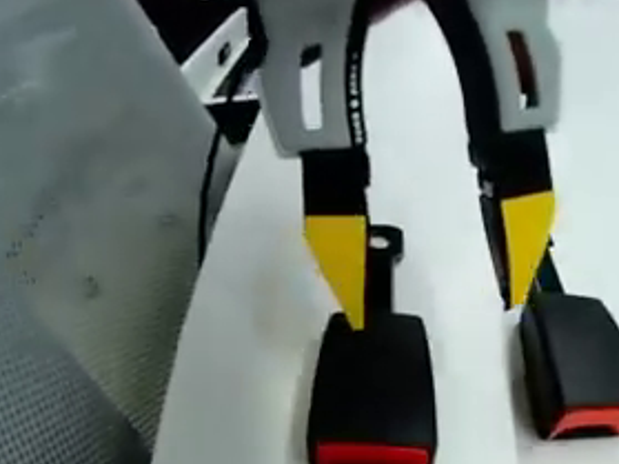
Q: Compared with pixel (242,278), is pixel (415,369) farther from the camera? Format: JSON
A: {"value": false}
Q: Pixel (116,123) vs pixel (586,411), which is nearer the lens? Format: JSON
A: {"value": "pixel (586,411)"}
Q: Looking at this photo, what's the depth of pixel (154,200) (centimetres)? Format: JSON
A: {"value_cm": 29.3}
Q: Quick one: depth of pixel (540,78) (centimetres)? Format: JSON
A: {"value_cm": 13.8}
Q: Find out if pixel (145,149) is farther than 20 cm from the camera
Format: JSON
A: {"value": true}
